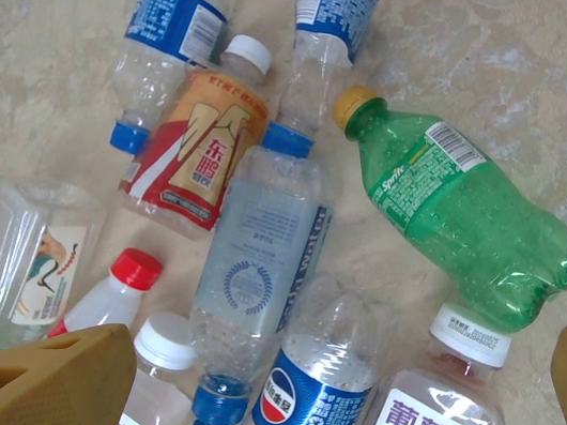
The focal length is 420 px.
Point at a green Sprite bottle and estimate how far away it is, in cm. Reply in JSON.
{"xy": [471, 228], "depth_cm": 19.8}
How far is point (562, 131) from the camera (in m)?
0.248
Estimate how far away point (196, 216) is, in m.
0.247
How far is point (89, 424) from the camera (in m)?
0.080
